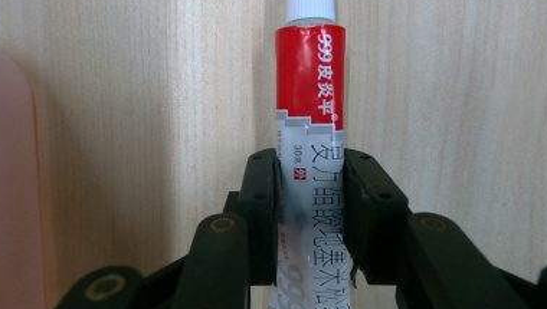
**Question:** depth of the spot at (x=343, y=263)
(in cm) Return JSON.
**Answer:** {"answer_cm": 8.4}

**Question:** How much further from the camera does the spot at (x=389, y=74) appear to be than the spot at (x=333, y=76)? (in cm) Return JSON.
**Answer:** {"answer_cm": 3.2}

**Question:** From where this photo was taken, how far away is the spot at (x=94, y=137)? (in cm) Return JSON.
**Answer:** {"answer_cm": 10.9}

